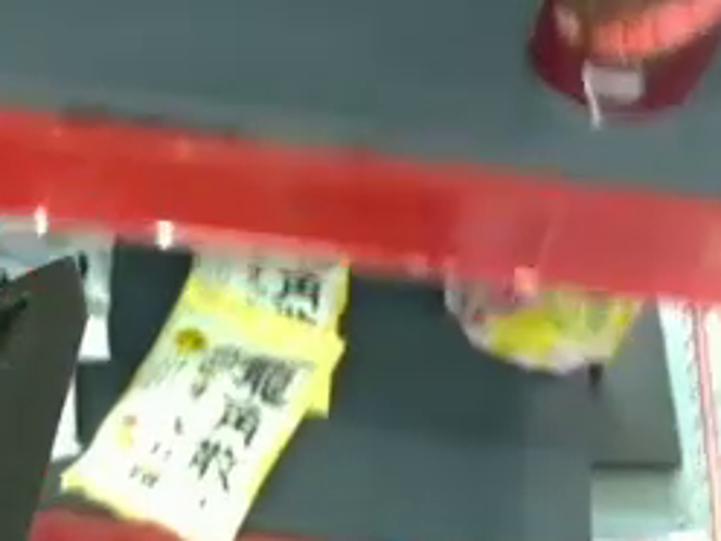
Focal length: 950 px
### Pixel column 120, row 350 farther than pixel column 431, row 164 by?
Around 40.3 centimetres

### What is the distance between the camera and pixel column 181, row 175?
Around 32.9 centimetres

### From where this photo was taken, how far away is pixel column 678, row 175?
Around 32.2 centimetres

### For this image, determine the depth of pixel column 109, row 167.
Around 33.0 centimetres

